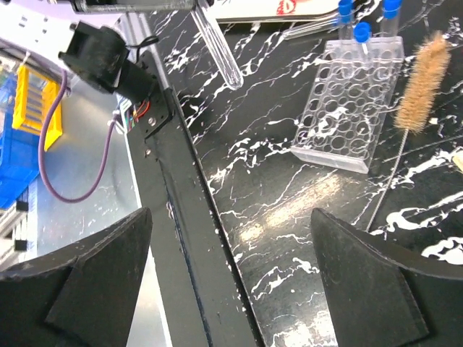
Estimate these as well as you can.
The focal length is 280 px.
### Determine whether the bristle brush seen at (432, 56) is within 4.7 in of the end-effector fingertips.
no

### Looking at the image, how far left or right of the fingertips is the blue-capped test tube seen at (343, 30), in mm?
right: 109 mm

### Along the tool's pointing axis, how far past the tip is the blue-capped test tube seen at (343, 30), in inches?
approx. 8.0 in

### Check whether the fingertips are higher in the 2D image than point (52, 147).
no

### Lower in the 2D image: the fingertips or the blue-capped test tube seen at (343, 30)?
the fingertips

